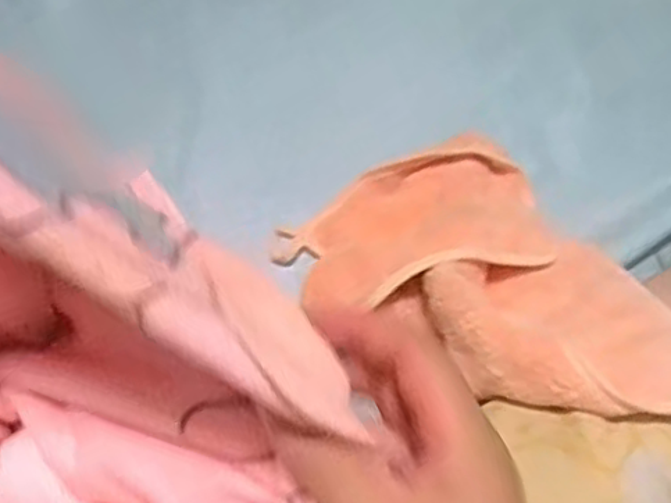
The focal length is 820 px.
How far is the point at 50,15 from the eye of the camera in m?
0.704

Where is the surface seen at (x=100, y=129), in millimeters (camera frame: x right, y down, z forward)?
(-189, -98, 663)

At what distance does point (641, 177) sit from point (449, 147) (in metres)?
0.149

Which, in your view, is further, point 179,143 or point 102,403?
point 179,143

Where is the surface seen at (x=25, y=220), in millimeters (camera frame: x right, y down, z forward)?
(-78, -8, 209)

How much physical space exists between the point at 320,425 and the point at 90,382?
0.391ft

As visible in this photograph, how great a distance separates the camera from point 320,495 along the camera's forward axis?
0.874 ft

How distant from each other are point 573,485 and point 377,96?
0.352 meters

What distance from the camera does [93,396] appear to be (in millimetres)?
331

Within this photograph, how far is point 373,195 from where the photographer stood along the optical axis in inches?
23.48

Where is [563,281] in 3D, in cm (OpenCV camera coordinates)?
(15.1, 2.0, 54.2)

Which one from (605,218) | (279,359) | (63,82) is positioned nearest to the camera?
(279,359)

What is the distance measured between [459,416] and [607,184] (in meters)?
0.391

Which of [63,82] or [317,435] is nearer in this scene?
[317,435]

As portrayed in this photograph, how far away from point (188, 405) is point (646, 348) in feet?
0.929

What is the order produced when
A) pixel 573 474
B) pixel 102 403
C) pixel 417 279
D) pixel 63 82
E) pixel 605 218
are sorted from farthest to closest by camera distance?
pixel 63 82 > pixel 605 218 > pixel 417 279 > pixel 573 474 > pixel 102 403

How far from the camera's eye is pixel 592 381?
42.4cm

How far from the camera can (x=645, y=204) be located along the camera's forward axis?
60.3cm

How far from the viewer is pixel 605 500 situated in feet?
1.303

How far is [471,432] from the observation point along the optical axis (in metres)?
0.273

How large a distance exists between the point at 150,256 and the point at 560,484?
255 mm

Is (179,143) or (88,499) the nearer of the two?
(88,499)

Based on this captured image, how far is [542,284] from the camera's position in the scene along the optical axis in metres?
0.549
